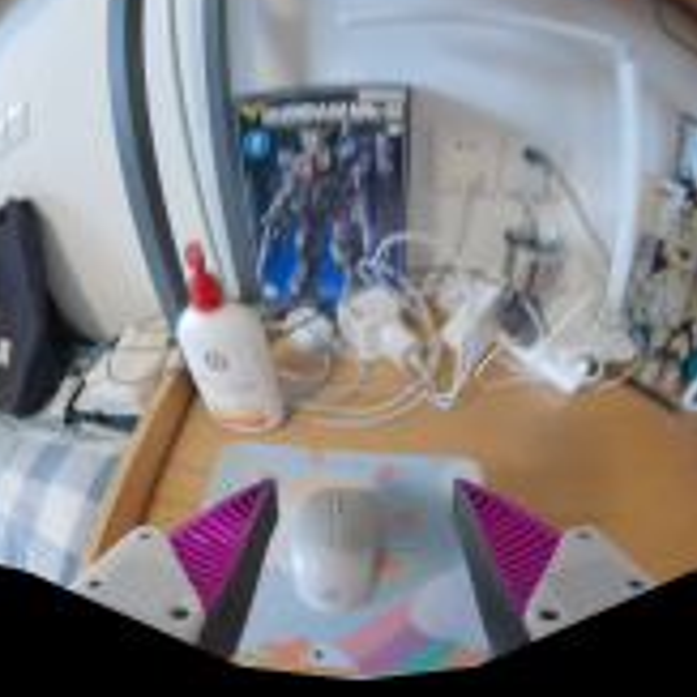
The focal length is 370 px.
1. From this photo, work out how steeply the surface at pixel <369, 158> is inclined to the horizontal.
89°.
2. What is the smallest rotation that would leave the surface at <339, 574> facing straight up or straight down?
32°.
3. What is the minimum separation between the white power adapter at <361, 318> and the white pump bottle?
11.8 centimeters.
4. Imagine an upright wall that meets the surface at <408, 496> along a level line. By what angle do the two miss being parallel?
90°.
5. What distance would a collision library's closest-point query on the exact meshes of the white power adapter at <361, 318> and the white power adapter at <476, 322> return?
5.7 centimeters.
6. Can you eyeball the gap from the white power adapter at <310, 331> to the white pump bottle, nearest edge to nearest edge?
10.8 centimeters.
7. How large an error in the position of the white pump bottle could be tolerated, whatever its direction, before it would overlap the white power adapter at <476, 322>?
17.5 centimeters.
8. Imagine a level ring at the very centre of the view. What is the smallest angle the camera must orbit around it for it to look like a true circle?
47°.
